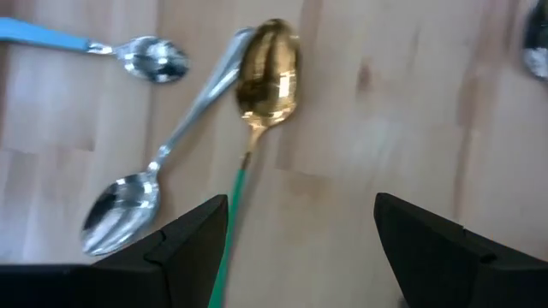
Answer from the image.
- Of the gold spoon at (267, 89) and the silver spoon at (122, 213), how many sit further left in the photo than the silver spoon at (122, 213): one or none?
[a] one [b] none
- b
- If I poke the left side of the silver spoon at (122, 213), as seen in the image, does it move closer to the gold spoon at (267, 89)?
[a] no [b] yes
- b
